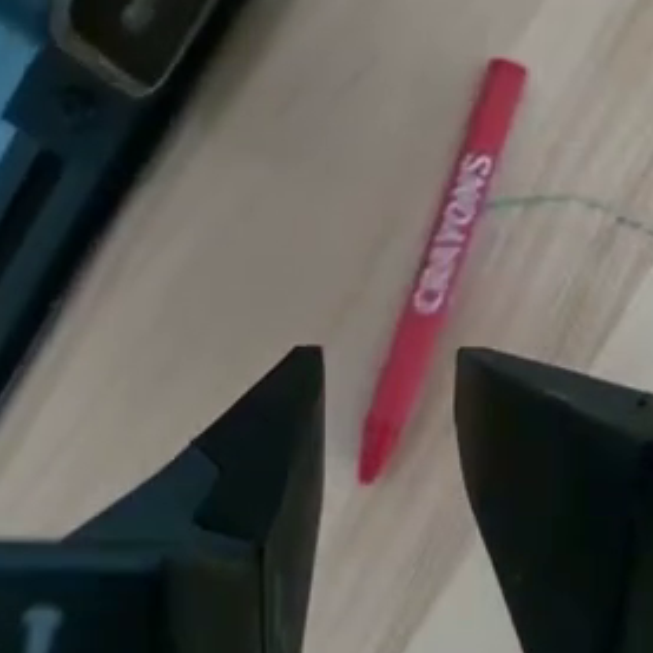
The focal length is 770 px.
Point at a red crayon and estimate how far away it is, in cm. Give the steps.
Position in the image: (427, 305)
Edge pixels: (364, 483), (513, 62)
Size in pixels = √((513 − 364)² + (483 − 62)²) = 447 px
Physical size ≈ 8.8 cm
Depth = focal length × physical size / size in pixels = 770 × 8.8 / 447 = 15.2 cm
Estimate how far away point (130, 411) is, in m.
0.157
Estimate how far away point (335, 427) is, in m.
0.155
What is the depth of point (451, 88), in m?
0.153
